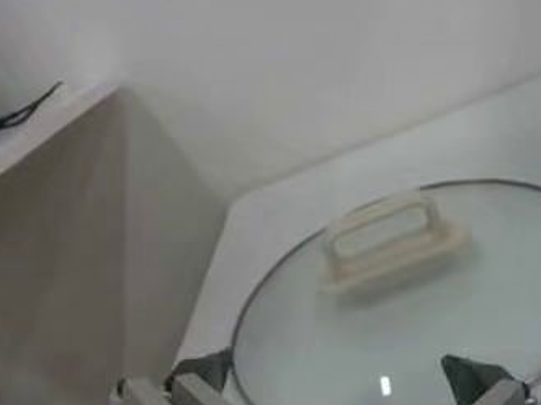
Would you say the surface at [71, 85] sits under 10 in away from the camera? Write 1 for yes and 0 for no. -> 0
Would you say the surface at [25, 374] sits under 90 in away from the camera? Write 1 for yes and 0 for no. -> 1
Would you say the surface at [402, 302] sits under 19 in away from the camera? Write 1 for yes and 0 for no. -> 1
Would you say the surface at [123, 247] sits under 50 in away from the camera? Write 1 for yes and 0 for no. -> 1
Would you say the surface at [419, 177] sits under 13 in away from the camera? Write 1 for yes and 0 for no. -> 0
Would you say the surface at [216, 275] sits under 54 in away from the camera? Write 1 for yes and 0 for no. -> 1
